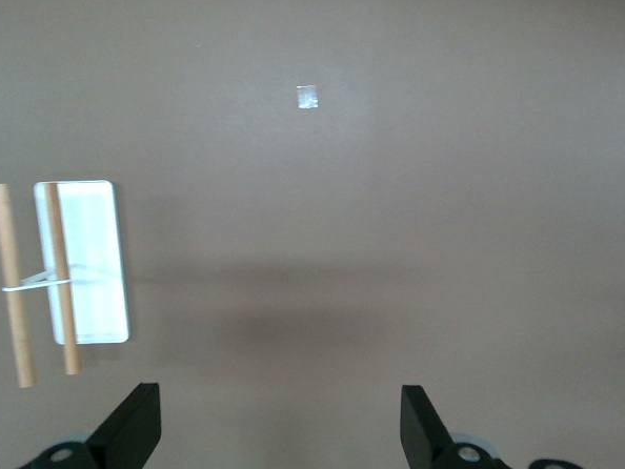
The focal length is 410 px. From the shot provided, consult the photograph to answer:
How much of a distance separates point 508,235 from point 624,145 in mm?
207

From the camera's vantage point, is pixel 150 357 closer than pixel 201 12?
No

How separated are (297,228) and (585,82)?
457 mm

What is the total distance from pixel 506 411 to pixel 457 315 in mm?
187

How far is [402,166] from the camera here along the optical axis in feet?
1.919

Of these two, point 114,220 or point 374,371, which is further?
point 374,371

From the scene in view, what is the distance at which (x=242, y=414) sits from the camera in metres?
0.637

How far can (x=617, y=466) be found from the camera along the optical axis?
676mm

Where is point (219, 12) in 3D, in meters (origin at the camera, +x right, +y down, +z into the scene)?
(-0.125, -0.298, 0.543)

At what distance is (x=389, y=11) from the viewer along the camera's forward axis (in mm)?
551

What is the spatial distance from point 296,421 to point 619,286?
0.543 meters

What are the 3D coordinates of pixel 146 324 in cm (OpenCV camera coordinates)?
(-24.9, 13.5, 60.7)

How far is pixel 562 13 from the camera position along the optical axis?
1.837 feet

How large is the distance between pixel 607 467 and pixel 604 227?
1.332 feet

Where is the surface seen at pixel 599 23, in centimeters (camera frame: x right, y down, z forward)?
(39.4, -29.0, 56.4)

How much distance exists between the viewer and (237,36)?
54.9cm

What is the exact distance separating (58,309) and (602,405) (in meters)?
0.865

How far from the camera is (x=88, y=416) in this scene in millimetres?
628

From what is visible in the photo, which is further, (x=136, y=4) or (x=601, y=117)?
(x=601, y=117)

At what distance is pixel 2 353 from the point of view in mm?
606

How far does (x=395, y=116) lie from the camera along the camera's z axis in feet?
1.882
